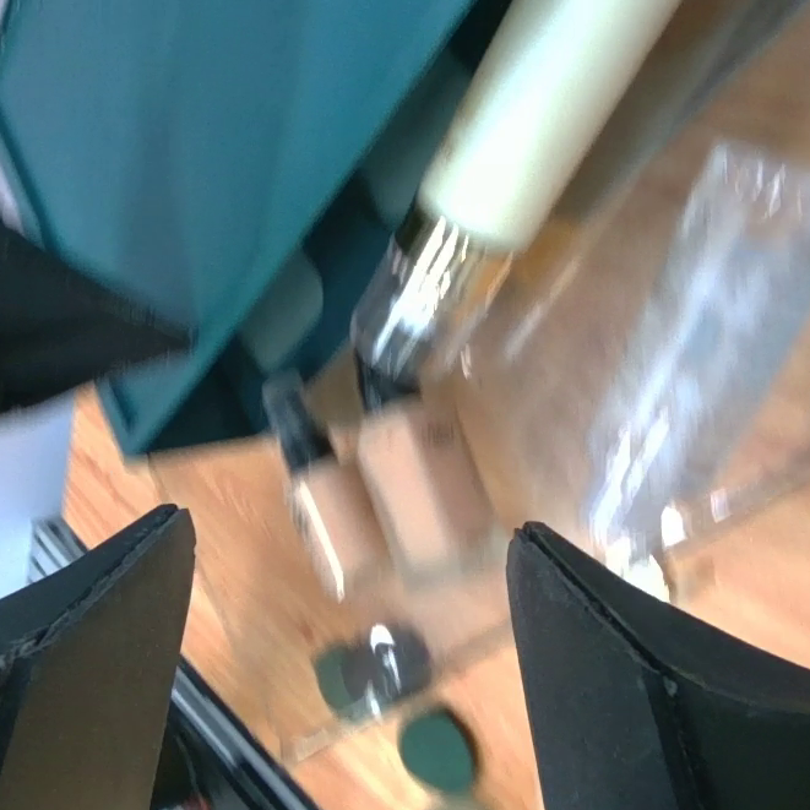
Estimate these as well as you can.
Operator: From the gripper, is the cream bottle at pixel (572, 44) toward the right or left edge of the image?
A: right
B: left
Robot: A
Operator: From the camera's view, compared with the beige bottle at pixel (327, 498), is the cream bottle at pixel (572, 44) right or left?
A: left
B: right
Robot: B
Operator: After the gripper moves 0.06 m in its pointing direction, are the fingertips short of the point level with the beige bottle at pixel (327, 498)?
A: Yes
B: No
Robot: A
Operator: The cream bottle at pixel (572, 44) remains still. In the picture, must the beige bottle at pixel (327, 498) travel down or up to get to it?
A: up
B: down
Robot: A
